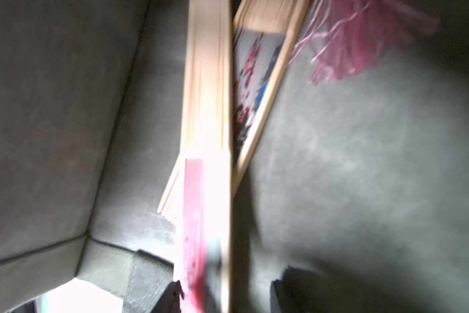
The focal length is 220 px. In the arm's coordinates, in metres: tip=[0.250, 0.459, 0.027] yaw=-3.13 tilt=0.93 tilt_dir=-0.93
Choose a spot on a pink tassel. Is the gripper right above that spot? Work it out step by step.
Pink tassel: at (354, 23)
Where the gripper would land: (225, 293)
Gap right in the image ~ 0.060 m
Gap up in the image ~ 0.096 m
Image right, in the arm's axes = (cos(yaw), sin(yaw)) = (cos(-3.13), sin(-3.13)) = (-1.000, -0.012)
Image up, in the arm's axes = (-sin(yaw), cos(yaw)) = (0.012, -1.000)
Move = gap right * image right + gap up * image up = 0.060 * (-1.000, -0.012) + 0.096 * (0.012, -1.000) = (-0.059, -0.097) m
New position = tip + move = (0.250, 0.459) + (-0.059, -0.097) = (0.191, 0.362) m
Length of the move = sqrt((-0.059)**2 + (-0.097)**2) = 0.114 m
Lined up (within 0.02 m)? 0.114 >= 0.02, so no
